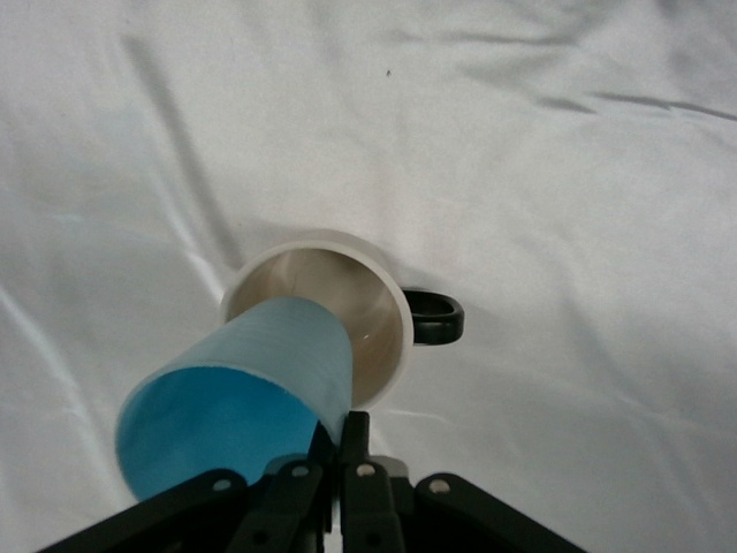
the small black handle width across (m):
0.032
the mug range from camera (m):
0.290
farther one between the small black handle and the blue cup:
small black handle
